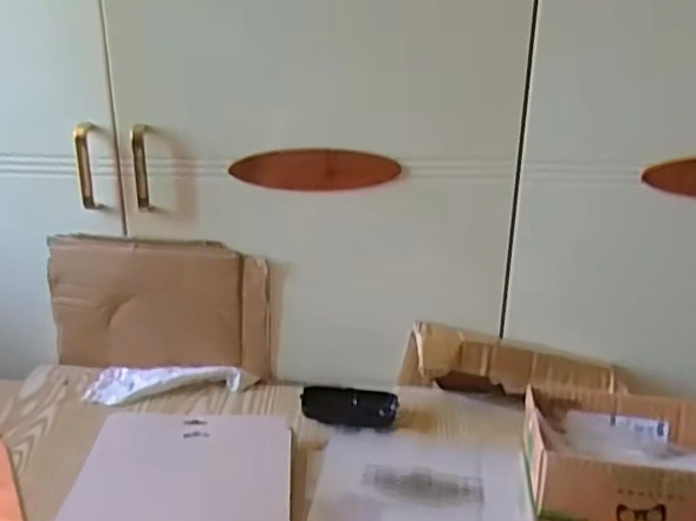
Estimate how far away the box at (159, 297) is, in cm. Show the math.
Endpoints: (50, 300), (268, 311)
True size: about 27.2 cm
Apparent size = sqrt((268 - 50)^2 + (311 - 300)^2) = 218 px
Focal length: about 660 px
Depth = focal length * true size / apparent size = 660 * 27.2 / 218 = 82.3 cm
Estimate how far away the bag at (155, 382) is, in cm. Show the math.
Endpoints: (87, 386), (253, 384)
True size: about 20.5 cm
Apparent size = sqrt((253 - 87)^2 + (386 - 384)^2) = 166 px
Depth = focal length * true size / apparent size = 660 * 20.5 / 166 = 81.5 cm
